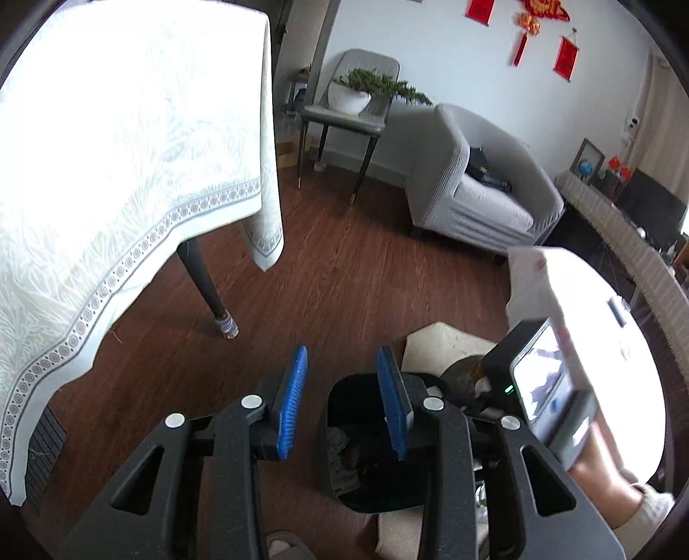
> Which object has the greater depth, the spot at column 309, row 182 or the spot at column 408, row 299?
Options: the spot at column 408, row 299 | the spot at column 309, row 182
the spot at column 309, row 182
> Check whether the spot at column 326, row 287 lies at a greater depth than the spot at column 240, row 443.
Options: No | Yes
Yes
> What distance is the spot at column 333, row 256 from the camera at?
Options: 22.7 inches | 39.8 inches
39.8 inches
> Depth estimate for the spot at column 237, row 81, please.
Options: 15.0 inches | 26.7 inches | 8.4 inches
8.4 inches
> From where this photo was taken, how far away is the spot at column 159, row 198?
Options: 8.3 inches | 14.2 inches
8.3 inches
